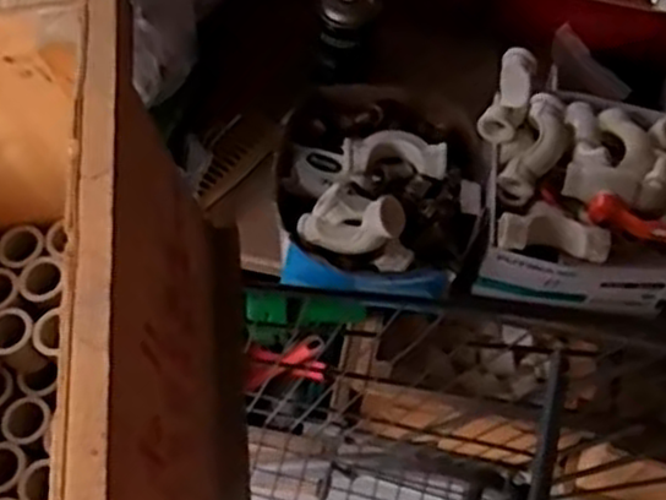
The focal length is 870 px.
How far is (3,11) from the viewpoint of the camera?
0.436m

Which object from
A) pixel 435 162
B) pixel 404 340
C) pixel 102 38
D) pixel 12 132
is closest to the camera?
pixel 102 38

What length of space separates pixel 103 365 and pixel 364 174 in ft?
1.772

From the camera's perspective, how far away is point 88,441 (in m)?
0.318

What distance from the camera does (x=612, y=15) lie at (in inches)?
39.49

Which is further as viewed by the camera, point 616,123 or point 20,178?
point 616,123

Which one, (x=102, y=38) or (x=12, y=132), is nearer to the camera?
(x=102, y=38)

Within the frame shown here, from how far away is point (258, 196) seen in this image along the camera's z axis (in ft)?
3.101

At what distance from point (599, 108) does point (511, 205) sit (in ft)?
0.494

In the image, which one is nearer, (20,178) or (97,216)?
(97,216)

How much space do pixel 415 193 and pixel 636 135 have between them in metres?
0.234

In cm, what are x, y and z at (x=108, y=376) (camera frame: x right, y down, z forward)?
(-8.5, 4.8, 33.1)

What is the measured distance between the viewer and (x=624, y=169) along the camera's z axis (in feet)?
2.723

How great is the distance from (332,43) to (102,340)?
0.574 m

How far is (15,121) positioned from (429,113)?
510mm

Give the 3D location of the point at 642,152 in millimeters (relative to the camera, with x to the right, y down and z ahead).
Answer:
(304, -96, 842)

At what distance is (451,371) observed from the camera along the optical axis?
3.916 ft

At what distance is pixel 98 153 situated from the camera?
381mm

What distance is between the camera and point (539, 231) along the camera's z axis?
2.640 ft

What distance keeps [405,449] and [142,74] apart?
0.463 m

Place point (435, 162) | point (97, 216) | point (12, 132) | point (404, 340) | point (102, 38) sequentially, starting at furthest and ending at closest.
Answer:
point (404, 340)
point (435, 162)
point (12, 132)
point (102, 38)
point (97, 216)

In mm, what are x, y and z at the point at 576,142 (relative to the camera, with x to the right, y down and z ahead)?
(239, -105, 845)

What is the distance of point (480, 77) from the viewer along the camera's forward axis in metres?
1.070
